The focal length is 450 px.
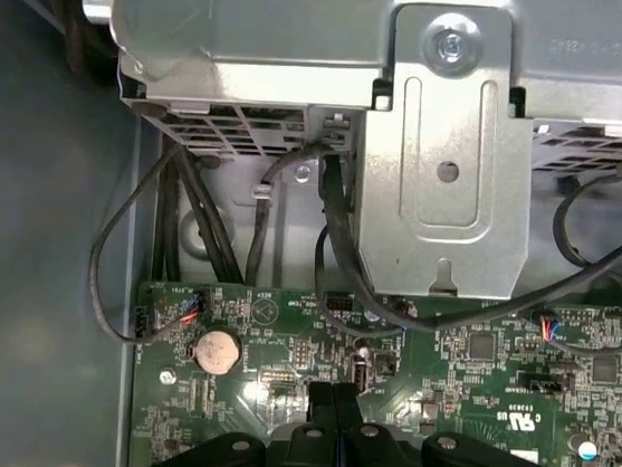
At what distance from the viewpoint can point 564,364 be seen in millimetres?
206

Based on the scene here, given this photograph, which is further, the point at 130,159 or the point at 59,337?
the point at 130,159

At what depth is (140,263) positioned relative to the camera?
0.686 ft

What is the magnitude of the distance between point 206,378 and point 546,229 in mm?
182

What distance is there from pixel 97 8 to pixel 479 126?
0.330 ft

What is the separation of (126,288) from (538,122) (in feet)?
0.58

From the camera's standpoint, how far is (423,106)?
0.13 metres

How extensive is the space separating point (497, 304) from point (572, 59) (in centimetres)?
11.0

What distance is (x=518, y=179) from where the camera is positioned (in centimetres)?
12.6

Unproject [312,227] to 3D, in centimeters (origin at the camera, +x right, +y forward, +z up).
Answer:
(0.1, 22.2, 0.3)

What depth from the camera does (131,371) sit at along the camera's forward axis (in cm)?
20.7

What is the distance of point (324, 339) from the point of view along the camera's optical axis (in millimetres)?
207

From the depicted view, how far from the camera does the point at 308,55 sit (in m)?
0.13

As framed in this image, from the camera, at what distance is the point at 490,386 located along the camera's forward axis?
207 mm

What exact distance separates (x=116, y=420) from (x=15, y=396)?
0.269 ft

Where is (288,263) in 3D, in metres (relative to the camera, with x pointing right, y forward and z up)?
(-0.011, 0.222, -0.015)

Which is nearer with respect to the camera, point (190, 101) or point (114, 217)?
point (190, 101)

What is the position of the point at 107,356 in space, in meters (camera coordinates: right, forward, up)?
(-0.086, 0.186, -0.052)

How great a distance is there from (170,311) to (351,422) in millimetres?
117

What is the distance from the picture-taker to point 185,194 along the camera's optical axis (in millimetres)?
224

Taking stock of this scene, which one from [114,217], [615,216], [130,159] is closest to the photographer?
[114,217]

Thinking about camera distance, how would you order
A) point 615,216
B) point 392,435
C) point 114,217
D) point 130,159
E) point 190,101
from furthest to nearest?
point 615,216 > point 130,159 > point 114,217 > point 190,101 > point 392,435
